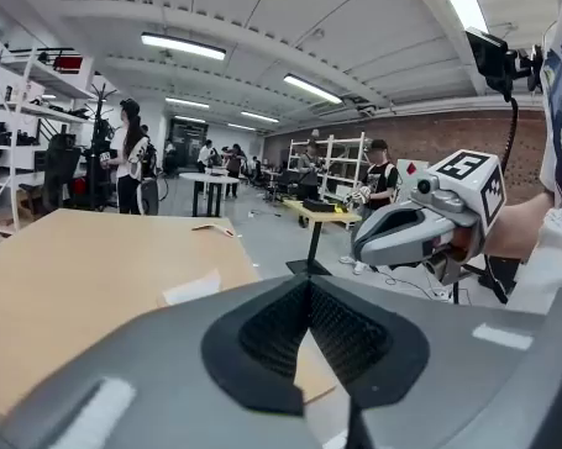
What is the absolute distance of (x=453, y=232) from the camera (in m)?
0.140

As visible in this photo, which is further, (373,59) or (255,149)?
(255,149)

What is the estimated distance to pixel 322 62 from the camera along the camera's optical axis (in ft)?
6.889

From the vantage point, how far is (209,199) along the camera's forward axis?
2.958 meters

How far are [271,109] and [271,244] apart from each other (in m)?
4.181

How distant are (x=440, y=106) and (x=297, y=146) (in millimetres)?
3918

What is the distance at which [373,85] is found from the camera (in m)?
2.516

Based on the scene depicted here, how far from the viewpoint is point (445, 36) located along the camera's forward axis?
2.842 ft

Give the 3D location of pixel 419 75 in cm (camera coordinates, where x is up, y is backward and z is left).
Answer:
(213.3, -171.8, -202.6)

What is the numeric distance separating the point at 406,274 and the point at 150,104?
23.289ft

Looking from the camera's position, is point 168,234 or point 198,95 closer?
point 168,234

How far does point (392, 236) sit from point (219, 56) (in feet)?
9.657

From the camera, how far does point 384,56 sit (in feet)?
5.309

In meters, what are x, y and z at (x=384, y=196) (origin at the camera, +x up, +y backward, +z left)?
(0.241, -1.602, -0.992)

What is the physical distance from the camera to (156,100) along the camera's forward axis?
422.7 centimetres

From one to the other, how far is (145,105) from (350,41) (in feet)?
18.413

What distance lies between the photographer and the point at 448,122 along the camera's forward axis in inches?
80.16

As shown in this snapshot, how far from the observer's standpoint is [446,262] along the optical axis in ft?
0.553

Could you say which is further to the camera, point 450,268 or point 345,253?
point 345,253

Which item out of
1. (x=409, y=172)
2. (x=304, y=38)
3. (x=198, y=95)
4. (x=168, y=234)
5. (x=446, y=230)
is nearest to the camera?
(x=446, y=230)

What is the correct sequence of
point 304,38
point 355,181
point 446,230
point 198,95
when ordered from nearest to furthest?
point 446,230 < point 304,38 < point 355,181 < point 198,95

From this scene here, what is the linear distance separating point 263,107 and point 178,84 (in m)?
2.429

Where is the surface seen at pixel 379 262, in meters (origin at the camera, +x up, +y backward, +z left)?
(-0.039, -0.165, -0.093)
